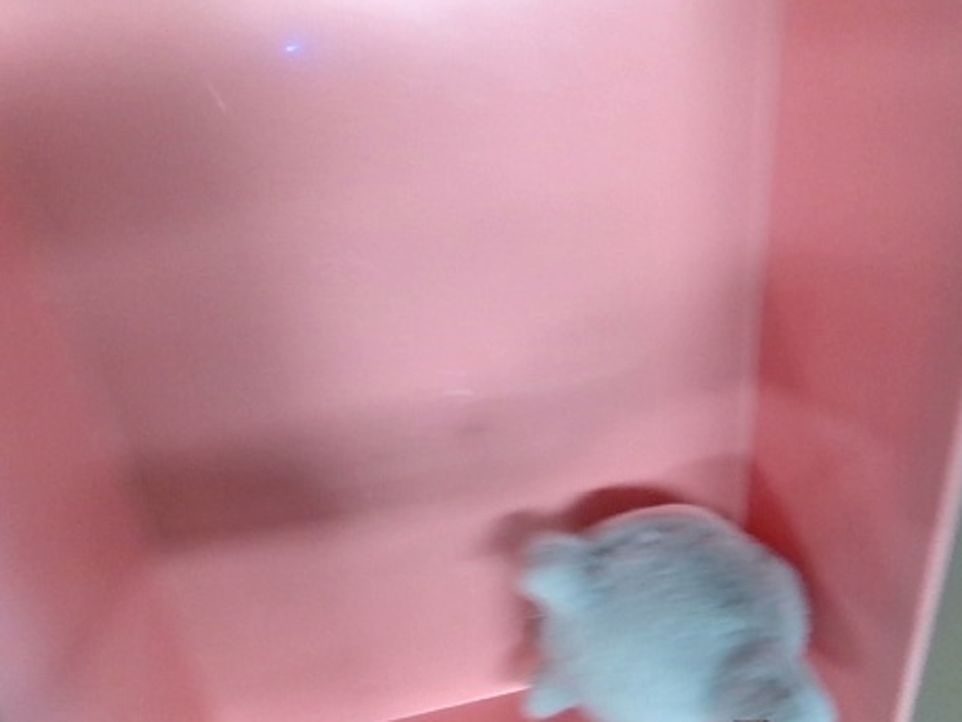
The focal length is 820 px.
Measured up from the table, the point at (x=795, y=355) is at 2 cm.
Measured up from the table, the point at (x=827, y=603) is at 6 cm.
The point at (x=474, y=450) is 0 cm above the table.
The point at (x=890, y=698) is 9 cm above the table.
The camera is 24 cm above the table.
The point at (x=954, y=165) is 8 cm above the table.
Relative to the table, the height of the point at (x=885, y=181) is 6 cm.
